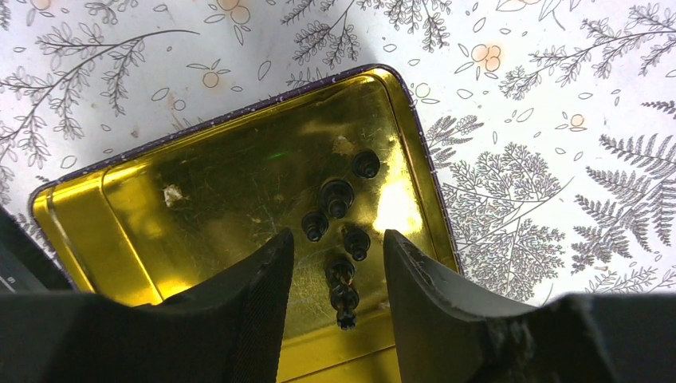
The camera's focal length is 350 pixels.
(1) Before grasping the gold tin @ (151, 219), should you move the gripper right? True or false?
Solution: False
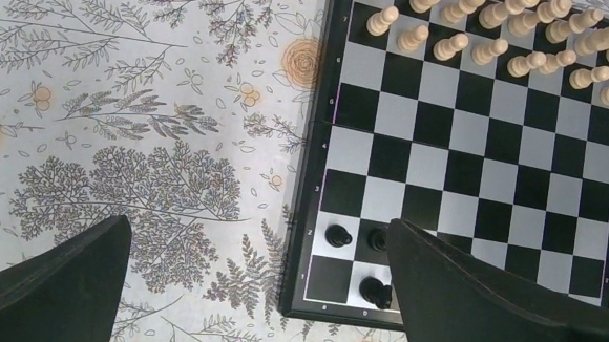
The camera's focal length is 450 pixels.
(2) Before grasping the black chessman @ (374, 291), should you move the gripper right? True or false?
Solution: True
